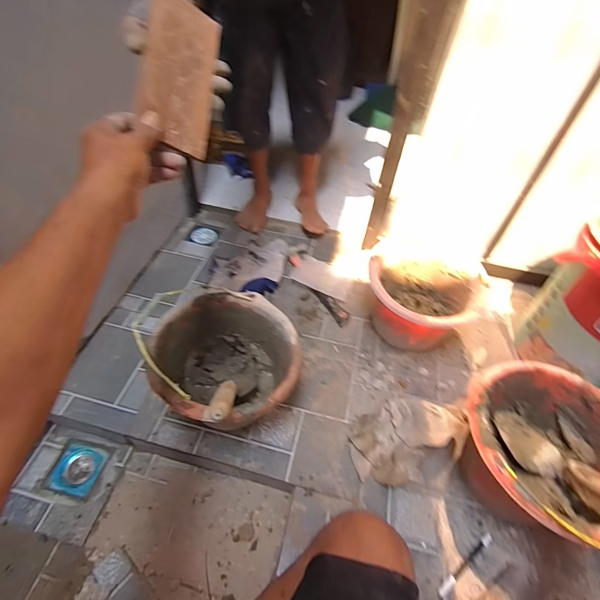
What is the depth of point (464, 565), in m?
0.628
